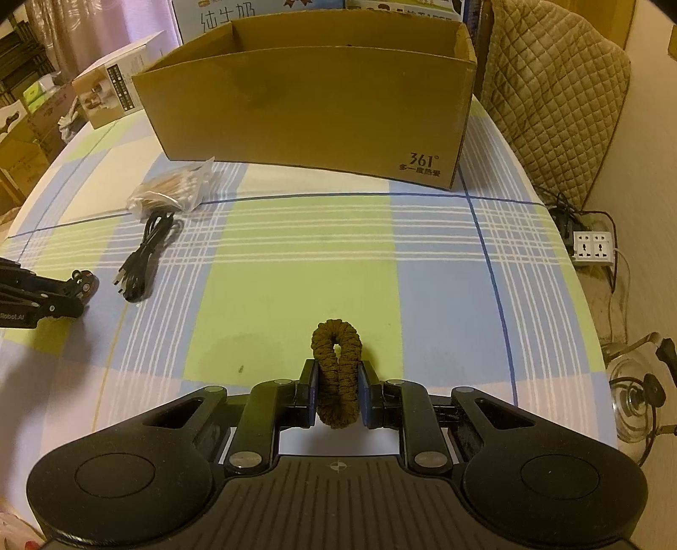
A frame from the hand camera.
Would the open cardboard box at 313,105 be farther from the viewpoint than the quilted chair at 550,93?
No.
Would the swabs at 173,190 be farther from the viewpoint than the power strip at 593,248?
No.
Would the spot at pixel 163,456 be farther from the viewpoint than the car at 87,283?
No.
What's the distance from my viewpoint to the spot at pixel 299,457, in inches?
2.3 in.
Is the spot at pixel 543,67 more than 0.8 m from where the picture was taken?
No.
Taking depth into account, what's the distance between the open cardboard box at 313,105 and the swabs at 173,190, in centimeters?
15.9 cm.
